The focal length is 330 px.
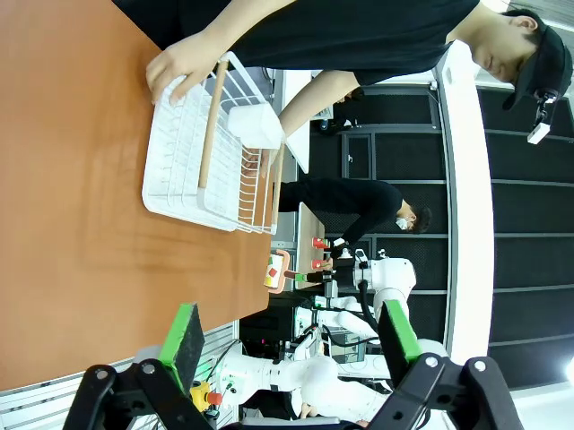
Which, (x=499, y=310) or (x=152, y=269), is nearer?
(x=152, y=269)

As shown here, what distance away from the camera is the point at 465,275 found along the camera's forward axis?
336.9cm

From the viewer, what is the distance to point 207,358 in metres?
0.946

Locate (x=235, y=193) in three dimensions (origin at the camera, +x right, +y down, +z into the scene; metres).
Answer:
(-0.153, -0.080, 0.958)

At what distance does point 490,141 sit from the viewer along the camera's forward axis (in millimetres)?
3540

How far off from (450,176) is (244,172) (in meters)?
3.441

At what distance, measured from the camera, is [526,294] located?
10.464 feet

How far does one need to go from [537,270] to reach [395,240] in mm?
1959

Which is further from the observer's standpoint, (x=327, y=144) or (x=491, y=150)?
(x=327, y=144)

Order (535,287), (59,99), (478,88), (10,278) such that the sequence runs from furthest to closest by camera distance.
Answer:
(478,88) > (535,287) > (59,99) > (10,278)

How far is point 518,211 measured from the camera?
334.1 centimetres

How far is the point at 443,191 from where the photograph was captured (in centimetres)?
379.9

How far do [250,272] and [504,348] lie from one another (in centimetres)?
379.8

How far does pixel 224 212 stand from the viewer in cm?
88.3

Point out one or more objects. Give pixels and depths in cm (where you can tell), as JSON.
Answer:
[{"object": "white wire rack", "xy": [208, 152]}, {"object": "white cup holder", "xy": [253, 125], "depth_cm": 85.6}, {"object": "lint roller", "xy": [275, 271]}, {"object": "reddish-brown tabletop", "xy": [82, 260], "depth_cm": 40.1}]

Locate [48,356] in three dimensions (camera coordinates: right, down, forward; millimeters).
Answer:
(-315, 181, 321)

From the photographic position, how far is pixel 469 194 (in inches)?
136.07

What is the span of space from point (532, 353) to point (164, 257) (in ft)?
14.696
